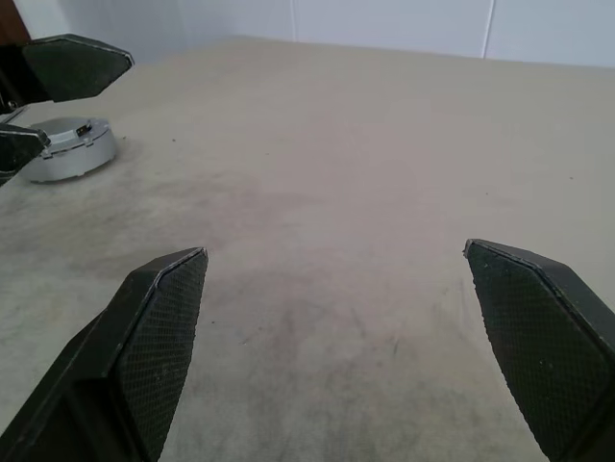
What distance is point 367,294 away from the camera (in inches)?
7.69

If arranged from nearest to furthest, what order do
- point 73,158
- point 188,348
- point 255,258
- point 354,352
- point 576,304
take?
point 576,304 < point 188,348 < point 354,352 < point 255,258 < point 73,158

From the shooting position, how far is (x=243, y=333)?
0.599ft

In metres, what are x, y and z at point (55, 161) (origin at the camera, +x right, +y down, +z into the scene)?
(-0.221, -0.062, 0.335)

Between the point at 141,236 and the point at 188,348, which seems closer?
the point at 188,348

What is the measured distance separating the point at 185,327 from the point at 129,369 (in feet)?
0.085

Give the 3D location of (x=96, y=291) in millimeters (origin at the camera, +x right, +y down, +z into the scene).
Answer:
(-120, 35, 220)

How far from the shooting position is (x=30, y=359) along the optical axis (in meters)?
0.182

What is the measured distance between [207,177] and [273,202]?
7.9 cm

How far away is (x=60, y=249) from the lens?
25.5 cm

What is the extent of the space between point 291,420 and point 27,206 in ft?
0.960

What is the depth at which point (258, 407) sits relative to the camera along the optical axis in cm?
15.3

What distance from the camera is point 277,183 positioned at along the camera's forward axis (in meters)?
0.303

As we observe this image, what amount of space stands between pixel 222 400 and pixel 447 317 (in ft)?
0.357

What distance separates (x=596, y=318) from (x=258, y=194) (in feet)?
0.806

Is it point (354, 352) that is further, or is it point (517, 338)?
point (354, 352)

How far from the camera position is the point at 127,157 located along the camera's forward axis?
37.5 centimetres

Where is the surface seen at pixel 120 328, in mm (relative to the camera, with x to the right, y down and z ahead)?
(-31, 16, 63)

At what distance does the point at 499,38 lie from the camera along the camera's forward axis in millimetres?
601

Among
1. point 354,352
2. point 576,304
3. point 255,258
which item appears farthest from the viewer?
point 255,258

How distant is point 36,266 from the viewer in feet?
0.794

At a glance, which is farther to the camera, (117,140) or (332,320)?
(117,140)

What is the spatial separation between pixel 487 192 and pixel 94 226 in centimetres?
28.2
